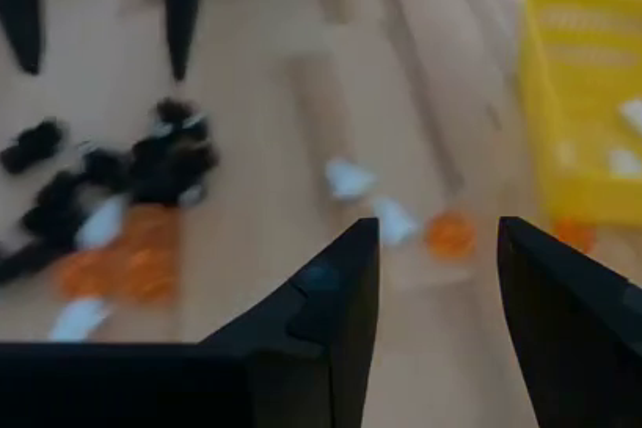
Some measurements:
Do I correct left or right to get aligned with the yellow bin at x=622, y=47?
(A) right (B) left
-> A
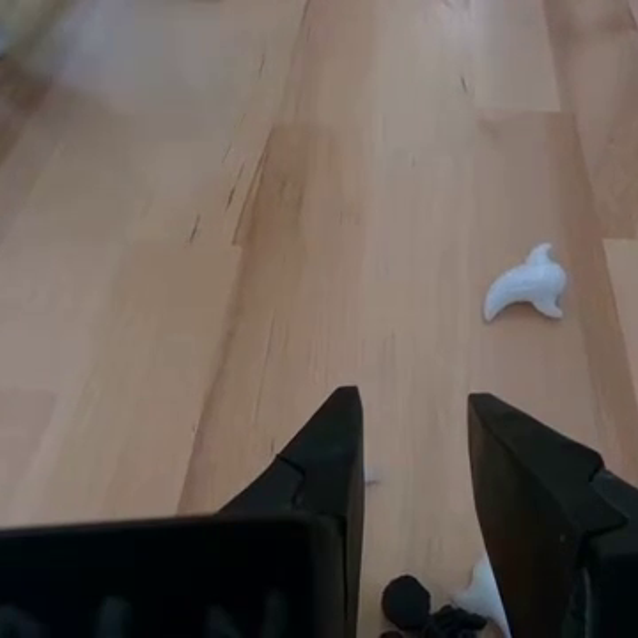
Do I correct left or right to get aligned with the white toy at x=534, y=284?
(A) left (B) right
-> B
